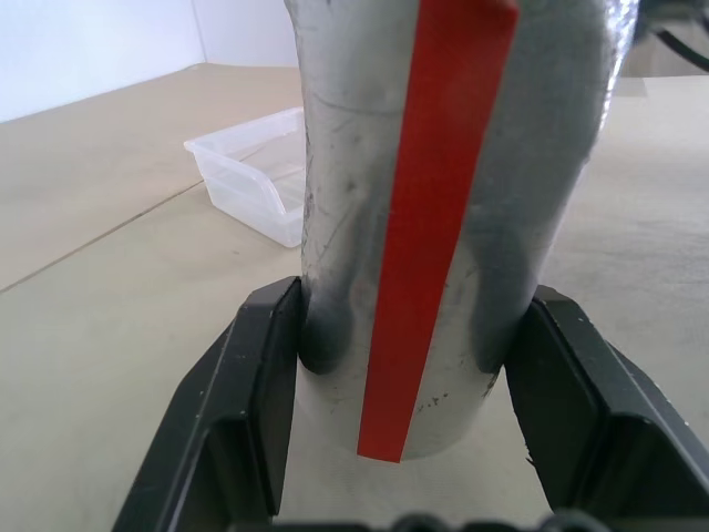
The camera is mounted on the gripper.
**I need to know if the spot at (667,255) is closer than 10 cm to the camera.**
no

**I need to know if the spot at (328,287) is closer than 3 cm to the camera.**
no

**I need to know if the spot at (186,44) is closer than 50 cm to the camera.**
no

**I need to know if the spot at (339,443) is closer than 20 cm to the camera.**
yes

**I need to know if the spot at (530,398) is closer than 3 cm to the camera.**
no

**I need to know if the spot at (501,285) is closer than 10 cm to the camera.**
yes

